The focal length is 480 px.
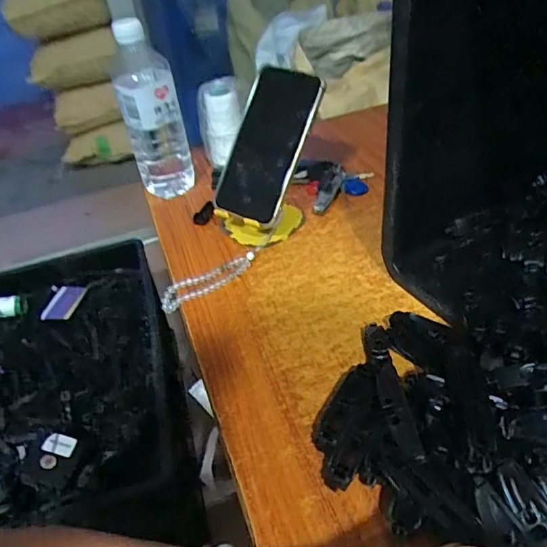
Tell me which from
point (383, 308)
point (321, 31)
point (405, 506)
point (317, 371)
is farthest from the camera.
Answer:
point (321, 31)

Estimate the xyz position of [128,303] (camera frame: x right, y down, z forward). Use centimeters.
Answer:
(-28.9, 6.0, 96.2)

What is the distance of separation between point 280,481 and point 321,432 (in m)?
0.045

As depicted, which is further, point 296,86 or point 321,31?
point 321,31

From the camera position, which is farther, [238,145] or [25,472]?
[25,472]

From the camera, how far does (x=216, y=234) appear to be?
58.8cm

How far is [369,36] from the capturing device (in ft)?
3.623

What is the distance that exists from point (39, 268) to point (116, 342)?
0.308 metres

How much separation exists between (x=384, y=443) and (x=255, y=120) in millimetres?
381

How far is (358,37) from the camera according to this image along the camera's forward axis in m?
1.092

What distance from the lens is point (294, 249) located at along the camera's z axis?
1.780 feet

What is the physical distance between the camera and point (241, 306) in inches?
19.02

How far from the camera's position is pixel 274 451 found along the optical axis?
1.190 ft

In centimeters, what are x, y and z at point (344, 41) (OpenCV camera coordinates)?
(15.9, -51.7, 107.9)

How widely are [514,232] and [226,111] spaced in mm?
381

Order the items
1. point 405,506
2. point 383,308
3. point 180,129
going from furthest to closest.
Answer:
point 180,129 → point 383,308 → point 405,506

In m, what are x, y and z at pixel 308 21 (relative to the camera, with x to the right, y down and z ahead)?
(0.079, -0.570, 1.094)

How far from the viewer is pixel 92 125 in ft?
6.222

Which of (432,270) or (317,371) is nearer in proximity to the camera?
(317,371)

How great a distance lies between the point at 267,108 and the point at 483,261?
28.1 centimetres

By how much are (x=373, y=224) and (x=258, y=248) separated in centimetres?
13.5

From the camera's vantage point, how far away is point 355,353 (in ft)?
1.391

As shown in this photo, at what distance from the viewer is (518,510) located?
27.8 centimetres
